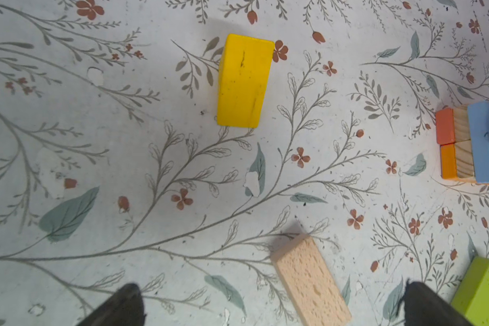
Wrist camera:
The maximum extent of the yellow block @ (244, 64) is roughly 57 millimeters.
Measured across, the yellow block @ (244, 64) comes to 30 millimeters.
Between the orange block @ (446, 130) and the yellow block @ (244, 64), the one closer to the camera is the yellow block.
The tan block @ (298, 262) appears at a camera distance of 176 millimeters.
